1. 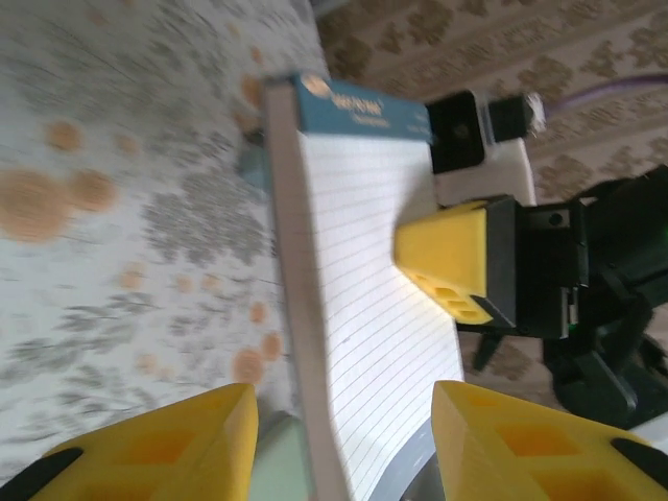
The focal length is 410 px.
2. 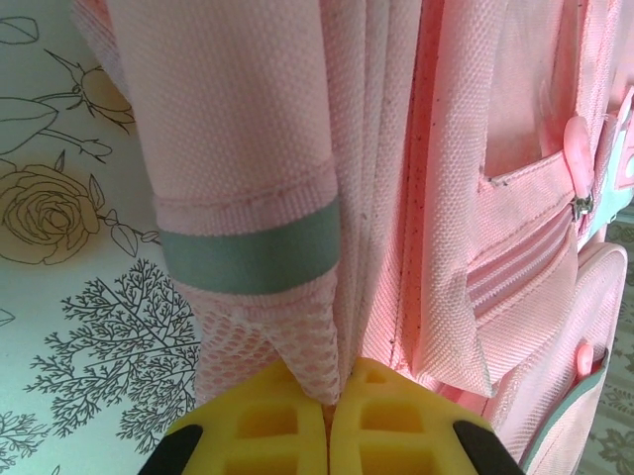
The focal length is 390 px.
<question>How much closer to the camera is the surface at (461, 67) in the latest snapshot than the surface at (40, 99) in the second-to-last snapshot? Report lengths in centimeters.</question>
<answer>18</answer>
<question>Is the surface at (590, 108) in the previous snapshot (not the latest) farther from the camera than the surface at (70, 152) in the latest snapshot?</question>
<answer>yes</answer>
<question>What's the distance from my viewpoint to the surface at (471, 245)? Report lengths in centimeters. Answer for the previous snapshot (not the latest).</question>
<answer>15</answer>
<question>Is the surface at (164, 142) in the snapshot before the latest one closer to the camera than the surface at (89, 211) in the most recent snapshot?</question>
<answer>no</answer>
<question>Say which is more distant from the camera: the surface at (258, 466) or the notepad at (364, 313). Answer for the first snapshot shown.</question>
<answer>surface at (258, 466)</answer>
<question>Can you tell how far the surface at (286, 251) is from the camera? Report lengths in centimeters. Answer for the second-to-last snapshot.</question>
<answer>11</answer>
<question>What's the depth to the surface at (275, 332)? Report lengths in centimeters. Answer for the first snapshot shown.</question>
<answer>43</answer>
